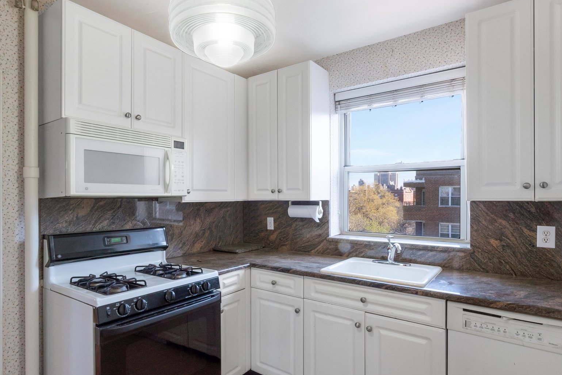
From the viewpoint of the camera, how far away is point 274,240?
3.04 meters

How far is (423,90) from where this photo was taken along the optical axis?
2401 mm

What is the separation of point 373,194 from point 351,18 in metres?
1.27

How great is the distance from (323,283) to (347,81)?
159 centimetres

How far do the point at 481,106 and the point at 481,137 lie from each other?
0.55 ft

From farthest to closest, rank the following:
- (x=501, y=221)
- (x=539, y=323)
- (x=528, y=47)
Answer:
(x=501, y=221), (x=528, y=47), (x=539, y=323)

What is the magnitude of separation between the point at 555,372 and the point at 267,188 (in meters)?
2.00

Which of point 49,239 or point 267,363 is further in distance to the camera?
point 267,363

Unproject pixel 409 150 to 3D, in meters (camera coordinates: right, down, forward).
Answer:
(0.95, -0.27, 2.50)

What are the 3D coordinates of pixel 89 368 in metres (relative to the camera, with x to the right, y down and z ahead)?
(-0.87, 0.82, 1.51)

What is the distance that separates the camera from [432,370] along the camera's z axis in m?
1.64

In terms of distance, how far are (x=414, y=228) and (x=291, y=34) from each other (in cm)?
166

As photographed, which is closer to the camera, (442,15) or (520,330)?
(520,330)

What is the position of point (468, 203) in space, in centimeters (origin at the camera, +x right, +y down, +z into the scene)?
(123, 11, 220)

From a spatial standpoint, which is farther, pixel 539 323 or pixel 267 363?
pixel 267 363

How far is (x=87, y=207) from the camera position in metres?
2.07

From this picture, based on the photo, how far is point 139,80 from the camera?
204 centimetres

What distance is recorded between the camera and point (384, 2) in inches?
79.0

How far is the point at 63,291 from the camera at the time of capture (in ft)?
5.48

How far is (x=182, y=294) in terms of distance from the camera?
1805mm

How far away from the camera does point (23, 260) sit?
1811mm

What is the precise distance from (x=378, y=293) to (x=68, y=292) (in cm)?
159

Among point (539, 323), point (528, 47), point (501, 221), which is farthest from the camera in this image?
point (501, 221)
